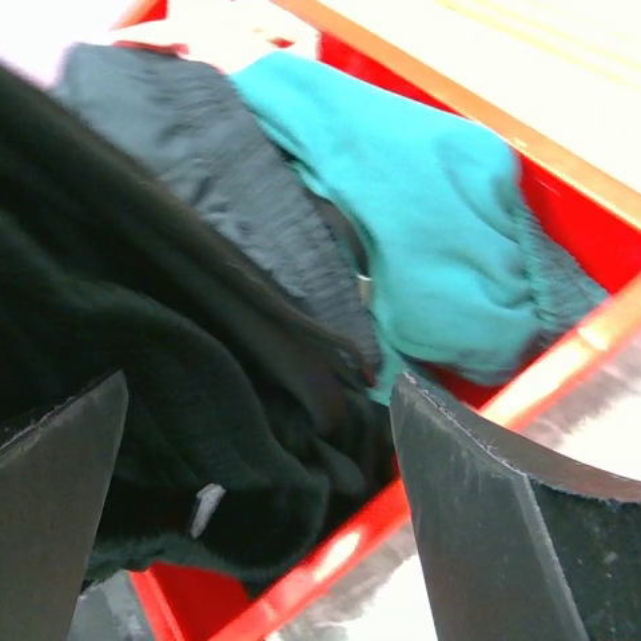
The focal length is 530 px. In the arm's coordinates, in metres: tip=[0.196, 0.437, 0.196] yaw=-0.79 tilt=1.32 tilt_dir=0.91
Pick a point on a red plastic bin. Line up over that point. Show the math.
Red plastic bin: at (632, 246)
Going straight down, the gripper lands at: (370, 440)
Offset right in the image ≈ 0.117 m
Offset up in the image ≈ 0.073 m
Image right, in the arm's axes = (cos(yaw), sin(yaw)) = (cos(-0.79), sin(-0.79)) = (0.704, -0.710)
Image up, in the arm's axes = (-sin(yaw), cos(yaw)) = (0.710, 0.704)
Move = offset right * image right + offset up * image up = 0.117 * (0.704, -0.710) + 0.073 * (0.710, 0.704) = (0.134, -0.032) m
Target = tip + move = (0.196, 0.437) + (0.134, -0.032) = (0.330, 0.405) m
Length of the move = sqrt(0.134^2 + (-0.032)^2) = 0.138 m
Lined up before the move (within 0.02 m)? 0.138 >= 0.02, so no
